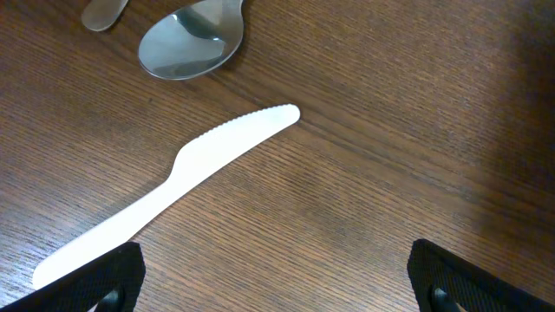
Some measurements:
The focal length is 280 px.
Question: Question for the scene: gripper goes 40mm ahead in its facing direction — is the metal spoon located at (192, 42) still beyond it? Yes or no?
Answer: Yes.

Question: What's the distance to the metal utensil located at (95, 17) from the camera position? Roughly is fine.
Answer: Approximately 168mm.

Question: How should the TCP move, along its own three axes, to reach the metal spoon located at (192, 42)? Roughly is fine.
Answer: 46mm left; 61mm up; 91mm forward.

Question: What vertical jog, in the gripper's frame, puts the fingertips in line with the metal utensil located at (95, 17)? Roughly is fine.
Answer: 74mm up.

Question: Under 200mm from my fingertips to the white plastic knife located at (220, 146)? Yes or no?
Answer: Yes.

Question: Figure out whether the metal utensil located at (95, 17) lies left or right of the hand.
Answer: Left.

